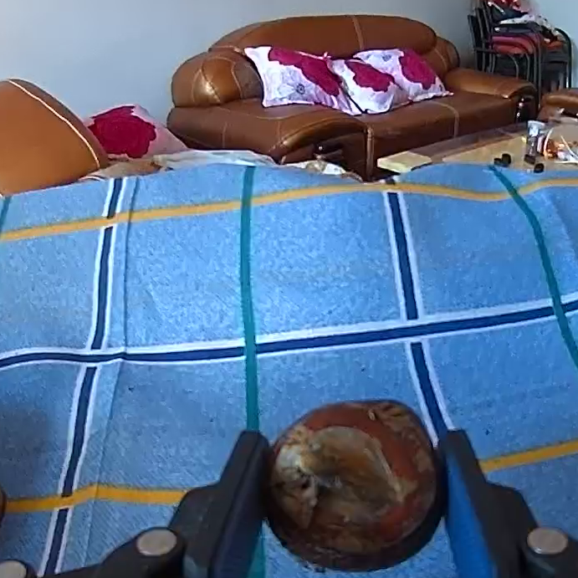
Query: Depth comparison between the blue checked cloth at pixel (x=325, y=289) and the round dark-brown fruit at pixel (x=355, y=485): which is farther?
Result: That's the blue checked cloth.
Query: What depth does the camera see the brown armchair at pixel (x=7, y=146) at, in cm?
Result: Around 90.4 cm.
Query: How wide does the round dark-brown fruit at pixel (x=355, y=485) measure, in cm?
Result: About 3.6 cm.
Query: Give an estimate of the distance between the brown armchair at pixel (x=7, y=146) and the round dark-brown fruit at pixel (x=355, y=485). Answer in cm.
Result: Somewhere around 118.6 cm.
